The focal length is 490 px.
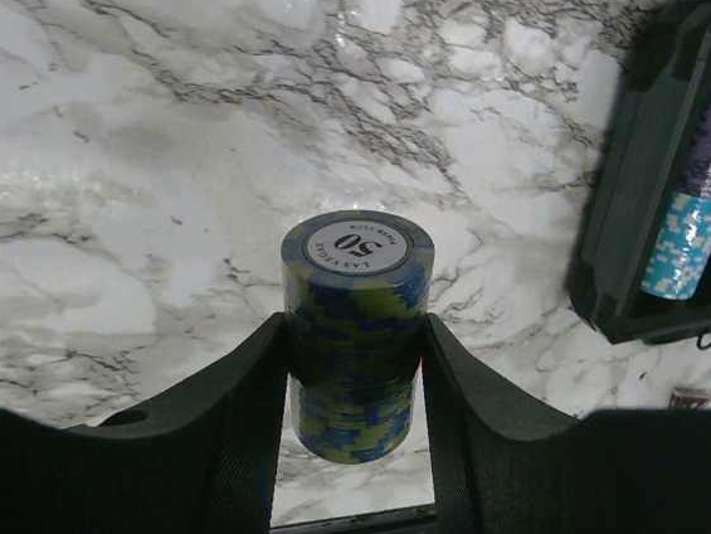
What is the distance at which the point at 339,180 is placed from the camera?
264 millimetres

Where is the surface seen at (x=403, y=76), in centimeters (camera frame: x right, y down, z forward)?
(2.4, -9.7, 24.8)

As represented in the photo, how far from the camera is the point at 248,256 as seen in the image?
0.27 metres

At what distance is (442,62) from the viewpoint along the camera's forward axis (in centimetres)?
25.1

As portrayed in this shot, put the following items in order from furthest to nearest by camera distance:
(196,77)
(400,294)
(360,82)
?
1. (360,82)
2. (196,77)
3. (400,294)

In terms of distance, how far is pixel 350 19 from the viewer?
0.747ft

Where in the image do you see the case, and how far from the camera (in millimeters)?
[658,205], 282 millimeters

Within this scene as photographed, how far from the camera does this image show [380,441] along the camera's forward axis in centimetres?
14.4

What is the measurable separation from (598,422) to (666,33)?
29.8 cm

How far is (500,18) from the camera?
0.25 metres

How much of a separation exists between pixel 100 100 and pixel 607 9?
0.27 meters

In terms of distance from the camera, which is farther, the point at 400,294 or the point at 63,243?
the point at 63,243

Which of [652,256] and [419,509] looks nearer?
[652,256]

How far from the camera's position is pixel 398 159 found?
0.27m

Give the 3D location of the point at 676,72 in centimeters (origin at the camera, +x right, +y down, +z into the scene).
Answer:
(17.3, -10.5, 25.4)

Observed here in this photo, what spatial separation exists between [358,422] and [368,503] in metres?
0.31

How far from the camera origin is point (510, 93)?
27.3cm

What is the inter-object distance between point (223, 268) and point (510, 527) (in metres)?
0.23
